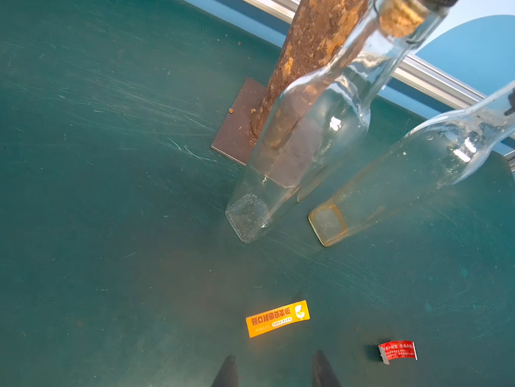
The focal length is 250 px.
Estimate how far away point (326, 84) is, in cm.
13.5
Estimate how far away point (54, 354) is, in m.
0.218
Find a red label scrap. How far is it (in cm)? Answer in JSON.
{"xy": [397, 351], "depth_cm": 33.0}
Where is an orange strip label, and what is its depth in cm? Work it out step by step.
Location: (277, 318)
Edge pixels: (247, 328), (307, 309)
Span in pixels = sqrt((307 - 247)**2 + (328 - 309)**2) = 63 px
True span ~ 7.6 cm
Distance = focal length * true span / span in pixels = 250 * 7.6 / 63 = 30.2 cm
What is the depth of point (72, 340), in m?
0.225
